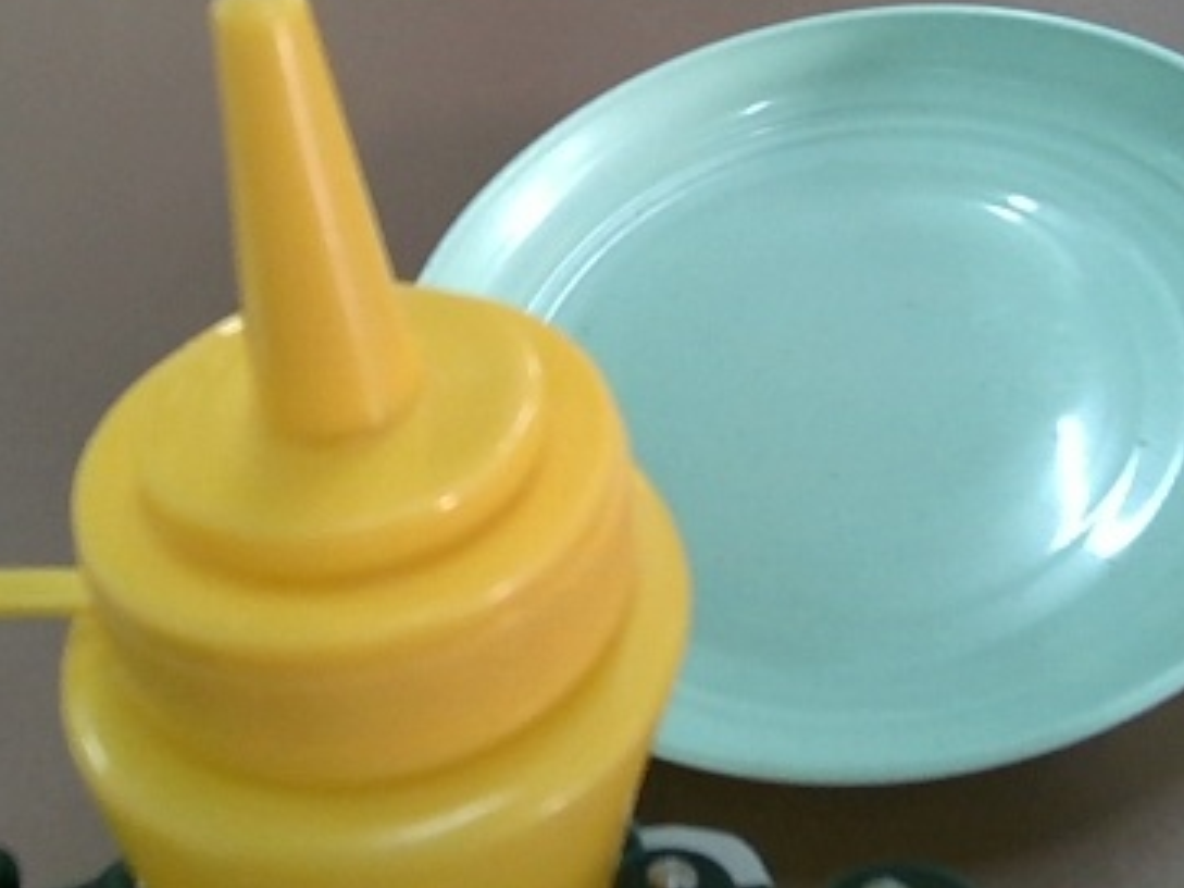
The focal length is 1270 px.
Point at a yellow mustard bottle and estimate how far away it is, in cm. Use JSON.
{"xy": [376, 644], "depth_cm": 7.9}
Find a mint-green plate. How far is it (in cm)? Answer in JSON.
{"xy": [993, 331], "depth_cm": 26.9}
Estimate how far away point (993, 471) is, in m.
0.246
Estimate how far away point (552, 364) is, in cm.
9.3
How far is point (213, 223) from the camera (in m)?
0.388
